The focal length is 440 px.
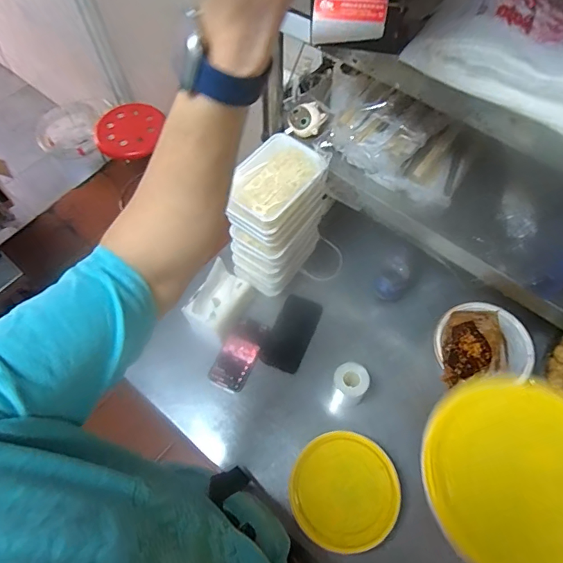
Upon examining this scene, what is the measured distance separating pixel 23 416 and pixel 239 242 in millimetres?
567

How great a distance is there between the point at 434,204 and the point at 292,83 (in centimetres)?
56.6

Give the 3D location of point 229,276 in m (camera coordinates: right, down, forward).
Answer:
(-0.102, -0.009, 0.864)

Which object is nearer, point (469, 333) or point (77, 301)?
point (77, 301)

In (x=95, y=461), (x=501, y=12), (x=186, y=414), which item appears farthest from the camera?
(x=186, y=414)

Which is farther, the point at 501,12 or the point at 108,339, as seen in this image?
the point at 501,12

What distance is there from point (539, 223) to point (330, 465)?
497mm

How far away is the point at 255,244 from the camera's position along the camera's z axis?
79.5 cm

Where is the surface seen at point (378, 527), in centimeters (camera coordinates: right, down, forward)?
(14.6, 37.2, 66.7)

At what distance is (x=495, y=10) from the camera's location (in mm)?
482

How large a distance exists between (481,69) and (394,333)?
0.539m

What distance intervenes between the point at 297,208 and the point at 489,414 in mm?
448

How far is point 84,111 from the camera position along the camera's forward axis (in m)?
2.282

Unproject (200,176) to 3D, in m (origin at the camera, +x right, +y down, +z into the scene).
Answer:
(-0.058, -0.076, 0.320)

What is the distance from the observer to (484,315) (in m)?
0.743

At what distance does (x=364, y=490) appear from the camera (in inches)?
26.78

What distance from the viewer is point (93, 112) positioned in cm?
228.6

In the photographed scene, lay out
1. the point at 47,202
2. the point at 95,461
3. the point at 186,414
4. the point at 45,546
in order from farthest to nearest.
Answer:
1. the point at 47,202
2. the point at 186,414
3. the point at 95,461
4. the point at 45,546

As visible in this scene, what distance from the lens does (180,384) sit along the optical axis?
84.4 cm

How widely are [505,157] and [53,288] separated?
699mm

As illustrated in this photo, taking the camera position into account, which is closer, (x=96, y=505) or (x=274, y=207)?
(x=96, y=505)

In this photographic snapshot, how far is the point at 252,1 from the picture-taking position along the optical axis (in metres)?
0.221

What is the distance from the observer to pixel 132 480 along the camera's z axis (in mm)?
343
